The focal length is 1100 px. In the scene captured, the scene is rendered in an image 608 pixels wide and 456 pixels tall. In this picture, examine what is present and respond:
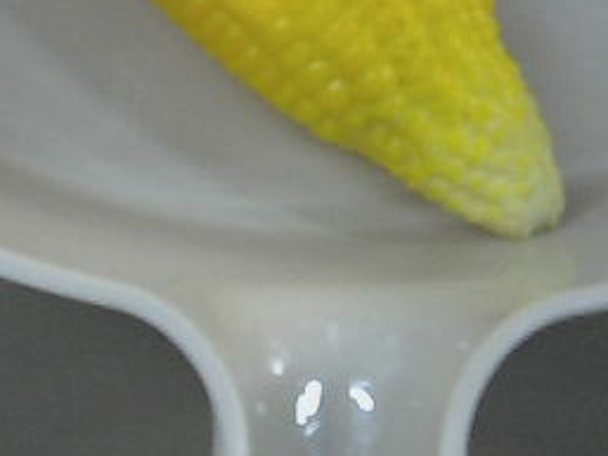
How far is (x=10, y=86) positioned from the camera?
19.1 centimetres

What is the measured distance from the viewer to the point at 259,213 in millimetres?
191

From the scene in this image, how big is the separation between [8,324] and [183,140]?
0.158ft

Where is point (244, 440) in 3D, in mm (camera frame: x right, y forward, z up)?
(-8, 140, -27)

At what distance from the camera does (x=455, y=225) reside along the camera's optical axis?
190 mm

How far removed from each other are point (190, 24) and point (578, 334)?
0.093 metres

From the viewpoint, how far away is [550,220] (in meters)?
0.183

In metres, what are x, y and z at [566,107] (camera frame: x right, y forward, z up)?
(0.046, 0.201, 0.021)

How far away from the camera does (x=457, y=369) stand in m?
0.144

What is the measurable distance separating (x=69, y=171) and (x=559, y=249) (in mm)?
83

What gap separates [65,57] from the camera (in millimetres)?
193

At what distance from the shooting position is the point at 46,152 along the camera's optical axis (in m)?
0.191

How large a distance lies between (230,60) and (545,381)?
0.284 feet

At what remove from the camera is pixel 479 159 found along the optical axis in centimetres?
17.6

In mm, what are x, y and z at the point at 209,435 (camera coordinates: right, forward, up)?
(-18, 206, -40)

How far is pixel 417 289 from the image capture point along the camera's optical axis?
0.152 meters
